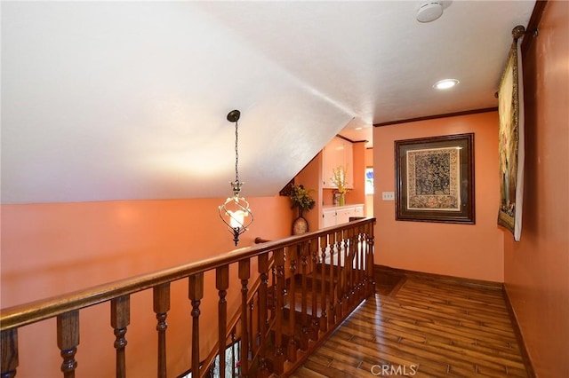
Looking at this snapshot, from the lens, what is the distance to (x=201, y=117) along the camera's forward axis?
2254 millimetres

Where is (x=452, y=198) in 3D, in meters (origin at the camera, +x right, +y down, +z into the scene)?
(2.17, 0.12, 3.59)

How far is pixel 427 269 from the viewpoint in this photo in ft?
12.3

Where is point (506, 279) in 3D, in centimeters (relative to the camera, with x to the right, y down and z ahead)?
(245, 100, 307)

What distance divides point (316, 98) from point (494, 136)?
7.55 feet

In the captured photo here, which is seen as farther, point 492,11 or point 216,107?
point 216,107

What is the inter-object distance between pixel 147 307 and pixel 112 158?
1.66 metres

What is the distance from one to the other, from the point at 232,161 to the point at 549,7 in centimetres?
256

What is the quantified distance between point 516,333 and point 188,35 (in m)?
3.30

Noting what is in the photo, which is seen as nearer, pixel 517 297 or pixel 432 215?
pixel 517 297

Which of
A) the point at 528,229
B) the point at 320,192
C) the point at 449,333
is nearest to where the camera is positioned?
the point at 528,229

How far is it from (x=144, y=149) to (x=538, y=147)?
8.72ft

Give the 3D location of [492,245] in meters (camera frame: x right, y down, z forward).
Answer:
(2.52, 0.68, 3.36)

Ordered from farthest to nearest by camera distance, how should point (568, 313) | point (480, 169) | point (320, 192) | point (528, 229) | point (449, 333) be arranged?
point (320, 192) → point (480, 169) → point (449, 333) → point (528, 229) → point (568, 313)

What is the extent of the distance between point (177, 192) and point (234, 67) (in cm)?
160

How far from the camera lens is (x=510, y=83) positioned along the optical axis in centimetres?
175

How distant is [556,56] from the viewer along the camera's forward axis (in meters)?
1.26

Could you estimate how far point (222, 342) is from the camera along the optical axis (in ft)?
4.52

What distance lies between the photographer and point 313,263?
6.89 feet

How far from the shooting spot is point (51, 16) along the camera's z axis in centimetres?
131

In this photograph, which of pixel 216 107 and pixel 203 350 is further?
pixel 203 350

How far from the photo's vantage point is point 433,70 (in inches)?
89.1

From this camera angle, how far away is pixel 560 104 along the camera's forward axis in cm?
122
